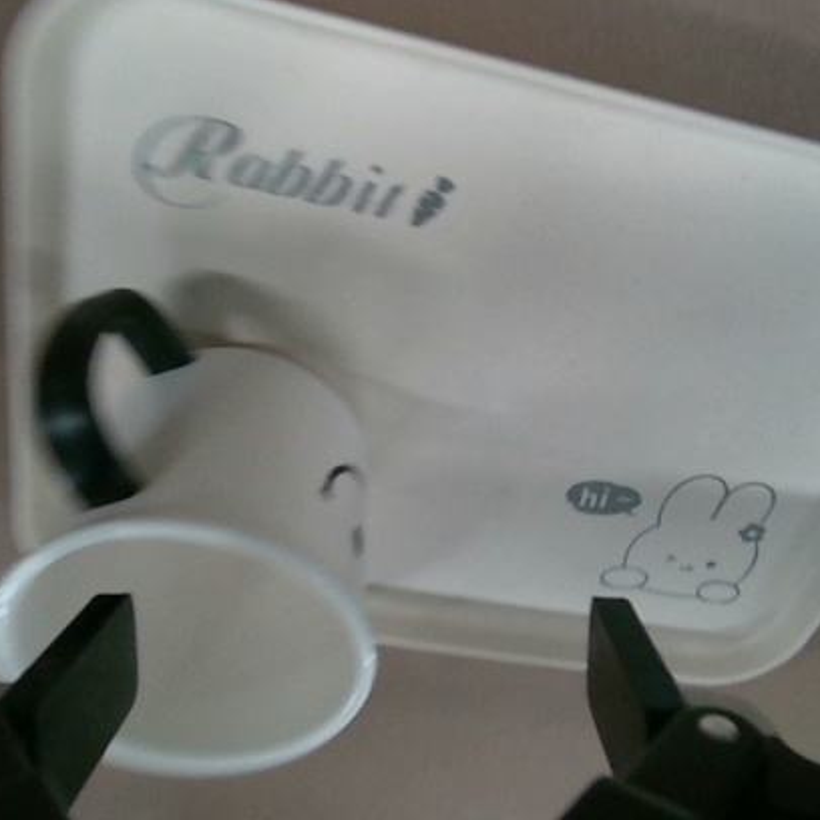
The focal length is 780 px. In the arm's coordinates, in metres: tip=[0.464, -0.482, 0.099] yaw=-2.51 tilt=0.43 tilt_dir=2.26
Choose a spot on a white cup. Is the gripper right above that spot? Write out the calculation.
White cup: pixel (254, 459)
Going straight down, the gripper lands at: (367, 380)
Gap right in the picture ≈ -0.026 m
Gap up in the picture ≈ 0.013 m (measured parallel to the ground, though from here the point appears below the landing spot)
Picture right, in the arm's axes = (cos(yaw), sin(yaw)) = (cos(-2.51), sin(-2.51)) = (-0.807, -0.590)
Picture up, in the arm's axes = (-sin(yaw), cos(yaw)) = (0.590, -0.807)
Move = gap right * picture right + gap up * picture up = -0.026 * (-0.807, -0.590) + 0.013 * (0.590, -0.807) = (0.029, 0.005) m
Target = tip + move = (0.464, -0.482) + (0.029, 0.005) = (0.493, -0.477) m
Length of the move = sqrt(0.029^2 + 0.005^2) = 0.029 m
Lined up (within 0.02 m)? 0.029 >= 0.02, so no
